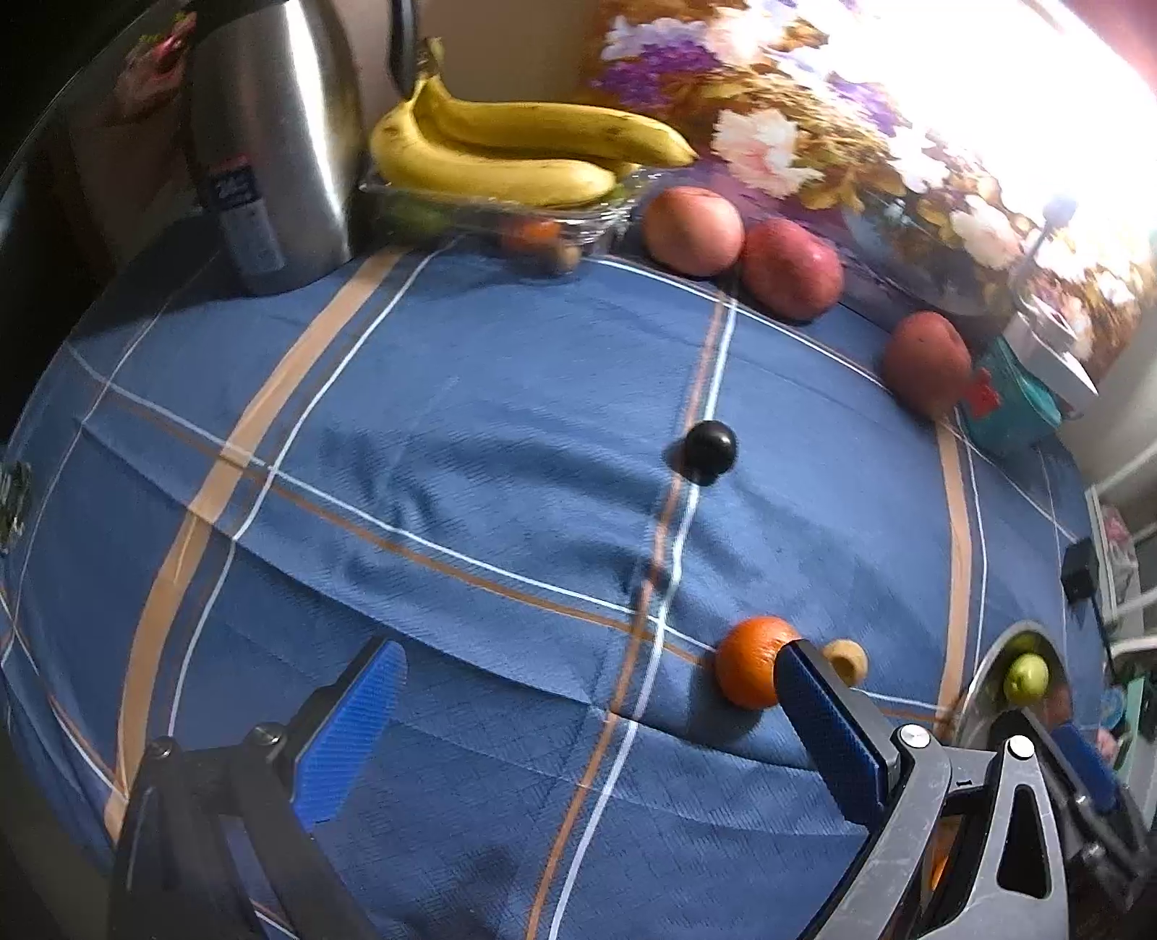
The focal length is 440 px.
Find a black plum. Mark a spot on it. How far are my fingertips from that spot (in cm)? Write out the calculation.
Where the fingertips would meet: pixel (584, 624), depth ~ 13.1 cm
Black plum: pixel (711, 447), depth ~ 20.6 cm
Forward = object depth - fingertip depth = 20.6 - 13.1 = 7.5 cm
Right of the fingertips ~ 6.1 cm
Down from the fingertips ~ -6.4 cm
Total distance = sqrt(forward**2 + right**2 + down**2) = sqrt(7.5**2 + 6.1**2 + (-6.4)**2) = 11.6 cm
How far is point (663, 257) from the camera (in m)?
0.271
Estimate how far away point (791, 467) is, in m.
0.227
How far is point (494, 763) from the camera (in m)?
0.154
